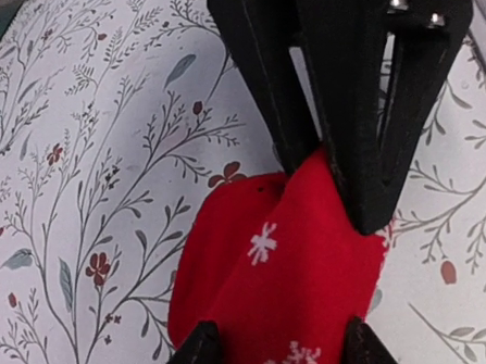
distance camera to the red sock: 0.089 m
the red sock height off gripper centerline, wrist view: 0.023 m up
